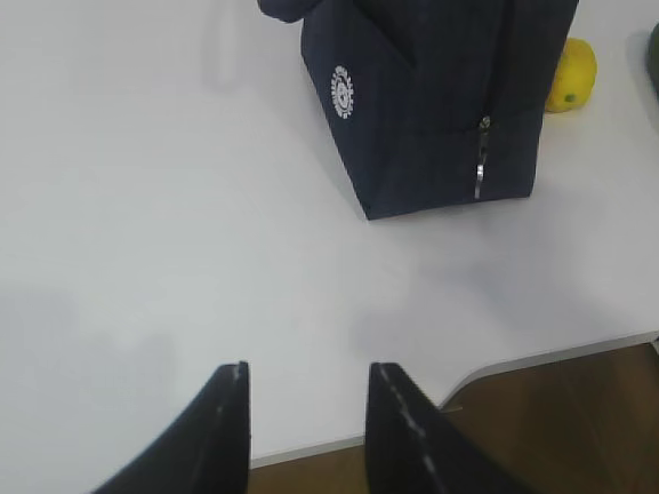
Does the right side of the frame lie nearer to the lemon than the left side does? Yes.
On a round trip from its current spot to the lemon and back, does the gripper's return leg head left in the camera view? Yes.
